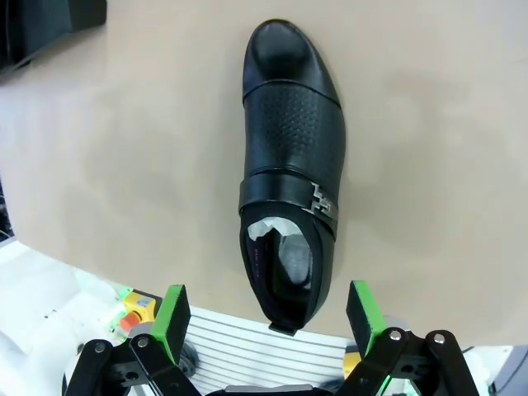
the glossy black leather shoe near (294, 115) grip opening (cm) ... 8.1
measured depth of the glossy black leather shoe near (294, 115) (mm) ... 230
